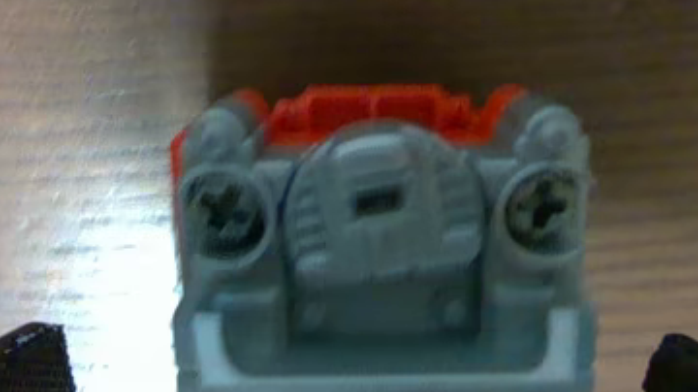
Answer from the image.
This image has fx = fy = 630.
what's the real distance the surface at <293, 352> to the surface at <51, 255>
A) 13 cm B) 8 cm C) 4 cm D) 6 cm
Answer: B)
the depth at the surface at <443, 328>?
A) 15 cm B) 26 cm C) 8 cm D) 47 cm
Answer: C)
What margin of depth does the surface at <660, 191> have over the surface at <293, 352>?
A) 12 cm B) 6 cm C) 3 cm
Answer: B)
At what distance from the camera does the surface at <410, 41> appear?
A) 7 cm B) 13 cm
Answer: B)
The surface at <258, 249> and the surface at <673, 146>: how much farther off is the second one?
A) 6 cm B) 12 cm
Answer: A)
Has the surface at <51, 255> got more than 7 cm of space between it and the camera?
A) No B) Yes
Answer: B)
